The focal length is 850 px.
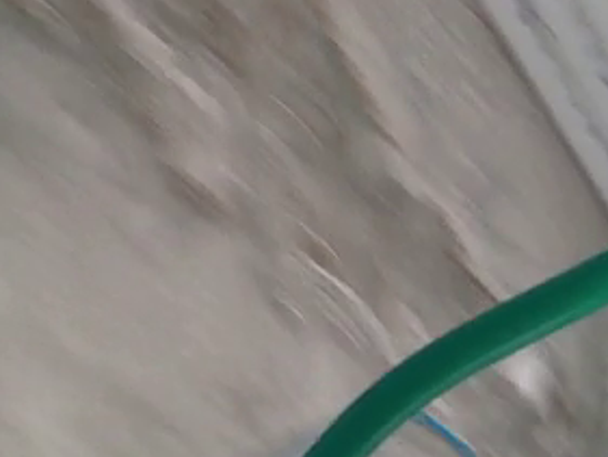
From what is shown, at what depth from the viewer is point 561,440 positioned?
275 mm

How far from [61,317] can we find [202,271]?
0.03 m

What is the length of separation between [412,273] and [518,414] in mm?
66

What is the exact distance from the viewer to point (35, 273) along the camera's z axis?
0.496 feet

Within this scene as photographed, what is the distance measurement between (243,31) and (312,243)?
0.164ft

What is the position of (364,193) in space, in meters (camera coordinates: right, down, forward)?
(0.014, -0.008, 0.210)

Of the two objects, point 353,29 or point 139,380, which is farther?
point 353,29

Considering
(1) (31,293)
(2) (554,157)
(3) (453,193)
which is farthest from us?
(2) (554,157)

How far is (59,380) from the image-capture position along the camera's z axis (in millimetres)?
155

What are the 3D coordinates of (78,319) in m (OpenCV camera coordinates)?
(-0.043, 0.017, 0.158)

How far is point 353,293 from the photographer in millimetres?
209

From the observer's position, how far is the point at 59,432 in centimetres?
15.5

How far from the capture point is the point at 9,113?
0.15 metres

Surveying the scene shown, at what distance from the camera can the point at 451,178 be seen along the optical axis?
0.23 metres

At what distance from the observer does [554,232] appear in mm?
266

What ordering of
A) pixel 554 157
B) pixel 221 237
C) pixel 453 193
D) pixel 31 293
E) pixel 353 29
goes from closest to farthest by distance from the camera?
pixel 31 293, pixel 221 237, pixel 353 29, pixel 453 193, pixel 554 157

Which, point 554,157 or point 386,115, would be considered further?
point 554,157

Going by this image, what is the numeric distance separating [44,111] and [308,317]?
0.08 meters

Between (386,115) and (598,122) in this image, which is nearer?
(386,115)

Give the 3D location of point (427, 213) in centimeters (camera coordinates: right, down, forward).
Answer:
(3.1, -0.4, 22.6)

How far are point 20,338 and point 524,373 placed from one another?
161mm

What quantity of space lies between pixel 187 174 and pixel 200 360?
0.04m

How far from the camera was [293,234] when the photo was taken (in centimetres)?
19.4
